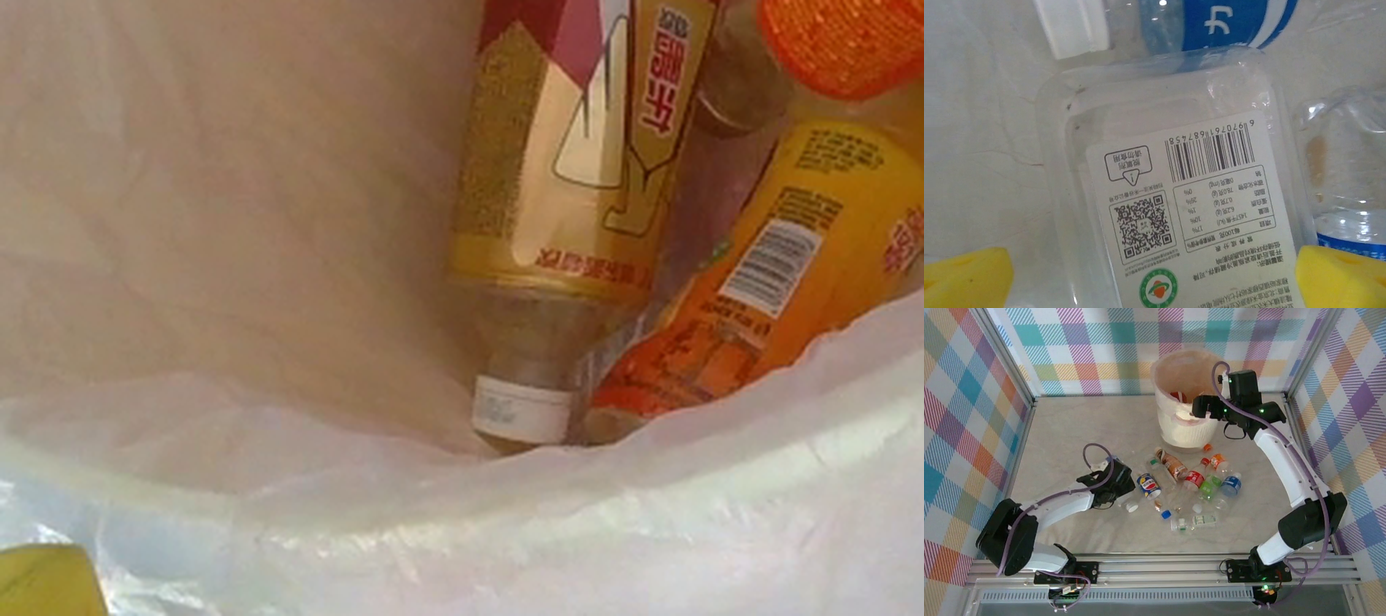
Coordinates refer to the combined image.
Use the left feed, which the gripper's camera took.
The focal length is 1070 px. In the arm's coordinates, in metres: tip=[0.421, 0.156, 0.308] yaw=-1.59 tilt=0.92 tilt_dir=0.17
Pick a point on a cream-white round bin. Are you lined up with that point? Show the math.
Cream-white round bin: at (571, 474)
Going straight down, the gripper lands at: (631, 596)
Error right in the picture ≈ -0.003 m
Error up in the picture ≈ 0.008 m
Picture right, in the arm's axes = (cos(yaw), sin(yaw)) = (cos(-1.59), sin(-1.59)) = (-0.019, -1.000)
Picture up, in the arm's axes = (-sin(yaw), cos(yaw)) = (1.000, -0.019)
Move = error right × picture right + error up × picture up = -0.003 × (-0.019, -1.000) + 0.008 × (1.000, -0.019) = (0.008, 0.003) m
Goal = tip + move = (0.421, 0.156) + (0.008, 0.003) = (0.429, 0.159) m
Length of the move = √(0.008² + 0.003²) = 0.009 m
Lined up (within 0.02 m)? 0.009 < 0.02, so yes
